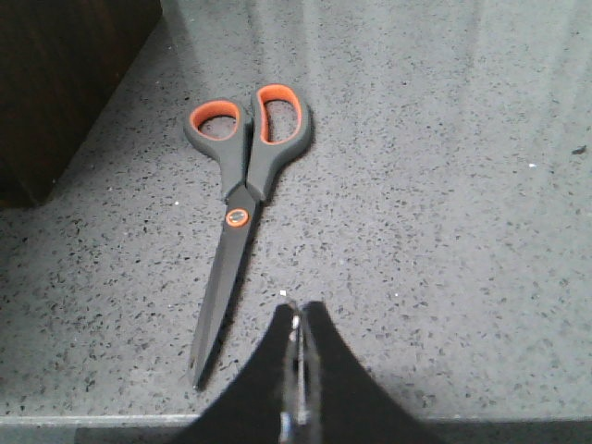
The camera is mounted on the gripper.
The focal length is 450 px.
[INFO] gripper tip distance to the scissors at <250, 157>: 16 centimeters
